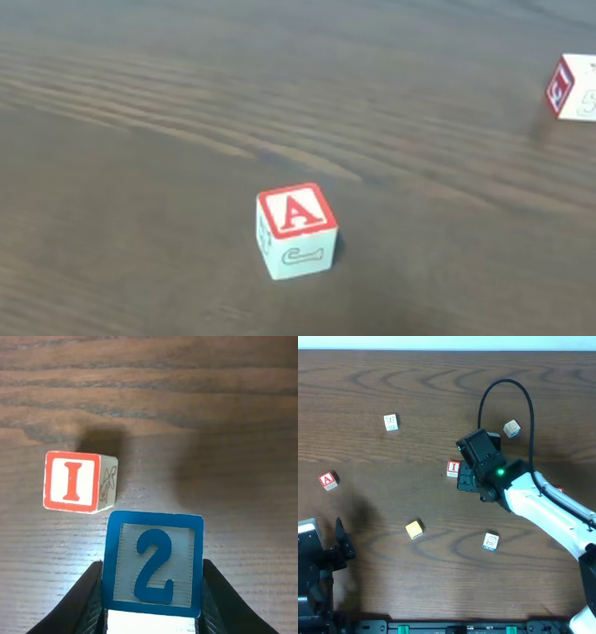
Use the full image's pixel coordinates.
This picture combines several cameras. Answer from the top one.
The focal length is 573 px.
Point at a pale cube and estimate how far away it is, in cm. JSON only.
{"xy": [586, 87], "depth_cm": 33.6}
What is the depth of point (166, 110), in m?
0.352
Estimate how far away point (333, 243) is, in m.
0.259
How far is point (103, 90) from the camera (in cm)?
36.3
